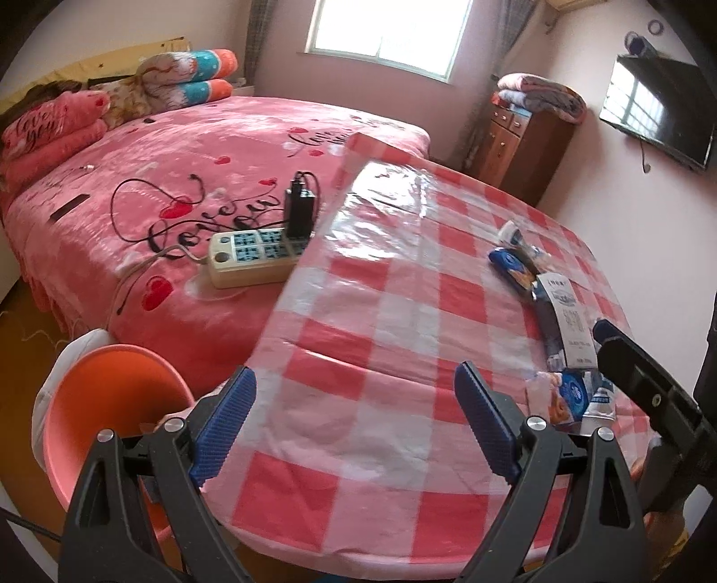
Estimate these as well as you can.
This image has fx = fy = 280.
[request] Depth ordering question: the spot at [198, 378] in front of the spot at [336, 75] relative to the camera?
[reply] yep
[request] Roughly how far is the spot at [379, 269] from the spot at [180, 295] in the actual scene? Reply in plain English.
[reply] About 0.257 meters apart.
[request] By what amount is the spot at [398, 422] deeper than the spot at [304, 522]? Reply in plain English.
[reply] The spot at [398, 422] is 0.058 meters farther back.
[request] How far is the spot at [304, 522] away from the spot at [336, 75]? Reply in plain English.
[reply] That's roughly 2.921 meters.
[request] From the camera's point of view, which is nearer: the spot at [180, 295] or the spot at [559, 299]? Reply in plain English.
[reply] The spot at [559, 299] is the nearer one.
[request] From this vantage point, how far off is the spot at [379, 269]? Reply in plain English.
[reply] 0.276 meters.
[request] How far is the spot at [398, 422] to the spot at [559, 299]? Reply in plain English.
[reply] Straight line: 0.233 meters.
